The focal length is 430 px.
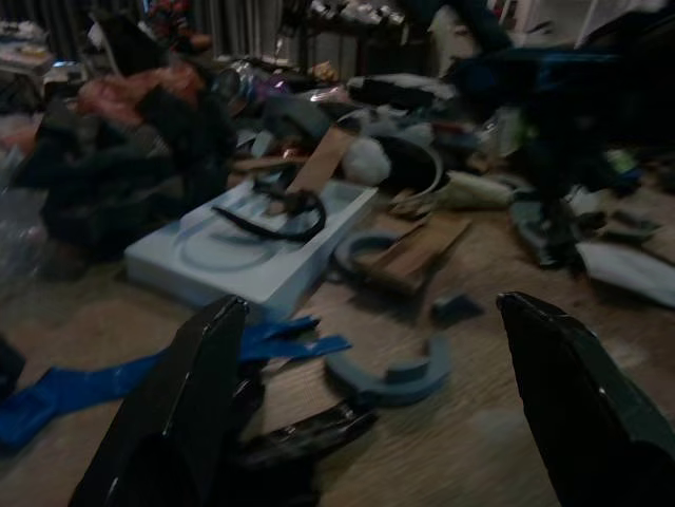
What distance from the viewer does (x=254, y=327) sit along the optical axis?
21.7 cm

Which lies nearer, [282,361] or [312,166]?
[282,361]

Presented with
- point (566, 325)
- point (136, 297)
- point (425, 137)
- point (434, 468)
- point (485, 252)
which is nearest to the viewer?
point (566, 325)

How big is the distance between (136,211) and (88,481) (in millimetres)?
227

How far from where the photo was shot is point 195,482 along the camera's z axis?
0.07 metres

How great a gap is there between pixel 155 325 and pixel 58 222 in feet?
0.29

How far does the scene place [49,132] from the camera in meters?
0.26

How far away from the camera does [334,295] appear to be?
255 mm

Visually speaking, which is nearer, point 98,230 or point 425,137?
point 98,230

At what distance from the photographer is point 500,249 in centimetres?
31.7

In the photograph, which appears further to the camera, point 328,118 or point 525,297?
point 328,118

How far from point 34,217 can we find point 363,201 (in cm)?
21.4

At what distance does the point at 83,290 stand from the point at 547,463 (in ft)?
0.78

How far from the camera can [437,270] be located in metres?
0.29

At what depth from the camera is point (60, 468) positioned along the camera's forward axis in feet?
0.48

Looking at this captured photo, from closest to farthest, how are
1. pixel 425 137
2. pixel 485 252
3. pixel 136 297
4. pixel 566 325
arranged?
pixel 566 325, pixel 136 297, pixel 485 252, pixel 425 137

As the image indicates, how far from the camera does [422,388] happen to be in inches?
7.58

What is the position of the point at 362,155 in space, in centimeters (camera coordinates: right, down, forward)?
(1.5, -8.4, 37.6)

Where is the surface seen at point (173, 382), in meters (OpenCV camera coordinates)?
(-0.029, 0.022, 0.071)

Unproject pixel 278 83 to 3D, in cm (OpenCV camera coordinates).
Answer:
(-7.5, -19.0, 48.8)

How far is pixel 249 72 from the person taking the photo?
1.560ft

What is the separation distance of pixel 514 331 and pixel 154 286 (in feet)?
0.68
